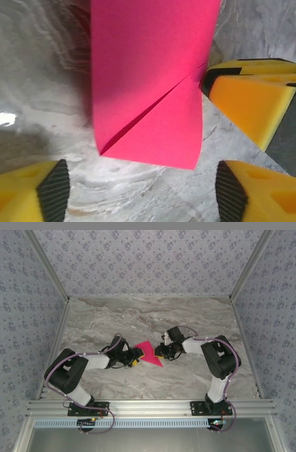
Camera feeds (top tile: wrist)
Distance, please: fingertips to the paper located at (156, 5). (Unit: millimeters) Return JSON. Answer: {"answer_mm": 60}
